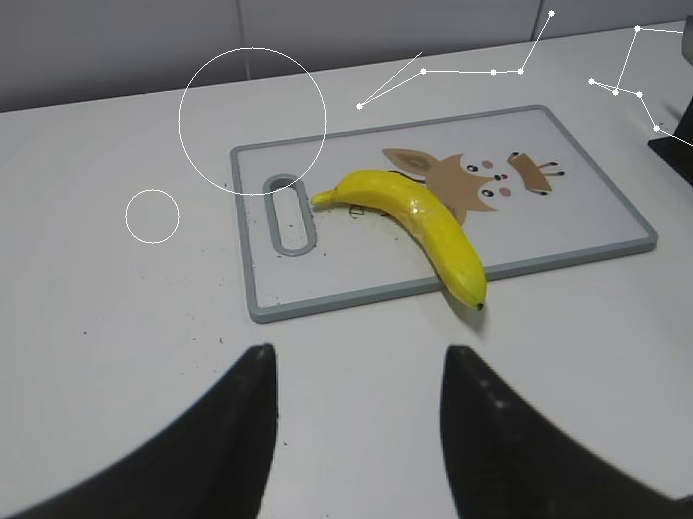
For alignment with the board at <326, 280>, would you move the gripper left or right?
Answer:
left
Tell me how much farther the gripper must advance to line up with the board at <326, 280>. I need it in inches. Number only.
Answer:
12.1
